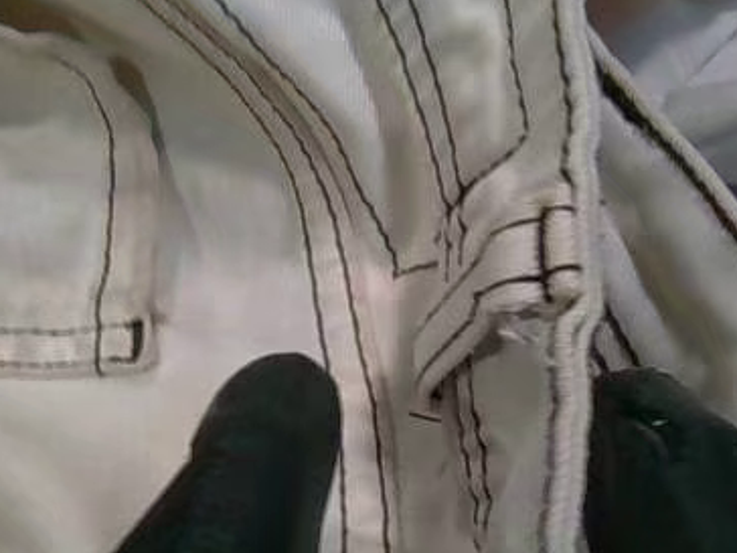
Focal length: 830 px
estimated depth of the point at (393, 112) (meters): 0.136
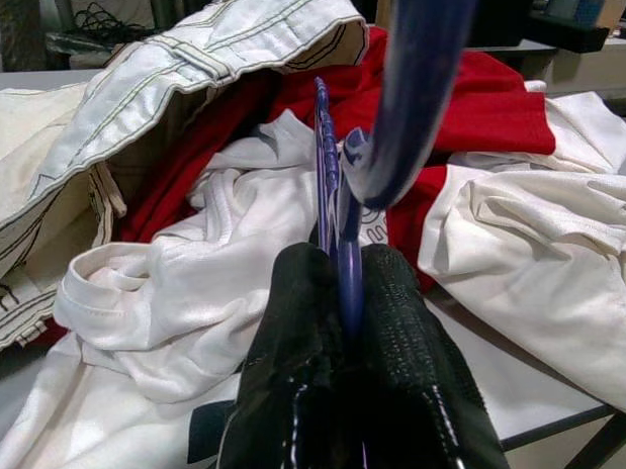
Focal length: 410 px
estimated depth of the point at (616, 242) (meters): 0.208
